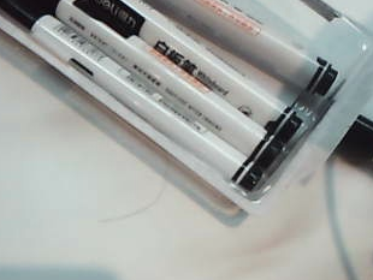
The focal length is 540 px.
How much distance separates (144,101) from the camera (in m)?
0.224

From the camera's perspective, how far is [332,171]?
0.794ft

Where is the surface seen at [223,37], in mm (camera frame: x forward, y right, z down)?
(240, 16, -44)

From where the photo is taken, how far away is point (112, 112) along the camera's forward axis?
243 millimetres

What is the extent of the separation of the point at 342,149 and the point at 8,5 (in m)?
0.155

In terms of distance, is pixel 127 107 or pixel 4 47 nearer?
pixel 127 107

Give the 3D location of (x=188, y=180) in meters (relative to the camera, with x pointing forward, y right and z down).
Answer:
(0.233, 0.001, 0.017)

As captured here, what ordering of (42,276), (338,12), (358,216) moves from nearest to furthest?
(42,276) < (358,216) < (338,12)

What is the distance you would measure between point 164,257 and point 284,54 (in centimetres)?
10.0

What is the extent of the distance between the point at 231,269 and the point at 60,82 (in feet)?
0.361

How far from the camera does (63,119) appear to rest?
239 millimetres

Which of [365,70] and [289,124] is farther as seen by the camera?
[365,70]

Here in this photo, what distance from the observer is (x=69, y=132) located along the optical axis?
0.237 m

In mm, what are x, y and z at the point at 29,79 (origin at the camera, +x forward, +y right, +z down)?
(245, -68, -26)

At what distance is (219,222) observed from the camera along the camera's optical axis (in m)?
0.227

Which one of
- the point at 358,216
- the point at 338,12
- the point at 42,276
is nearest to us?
the point at 42,276

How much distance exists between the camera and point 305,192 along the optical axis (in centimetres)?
23.6

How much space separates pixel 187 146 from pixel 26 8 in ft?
0.283

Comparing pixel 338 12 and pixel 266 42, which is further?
pixel 338 12

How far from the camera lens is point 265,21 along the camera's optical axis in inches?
10.73

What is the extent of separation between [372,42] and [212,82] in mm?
92

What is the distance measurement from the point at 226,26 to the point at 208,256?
98mm

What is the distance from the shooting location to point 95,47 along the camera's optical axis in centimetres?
23.2
